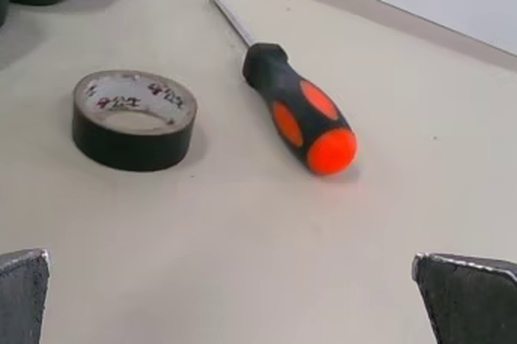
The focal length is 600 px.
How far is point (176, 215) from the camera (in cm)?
24.5
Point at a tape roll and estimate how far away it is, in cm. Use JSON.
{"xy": [133, 104], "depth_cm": 28.0}
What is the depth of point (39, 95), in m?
0.28
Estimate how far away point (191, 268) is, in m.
0.22
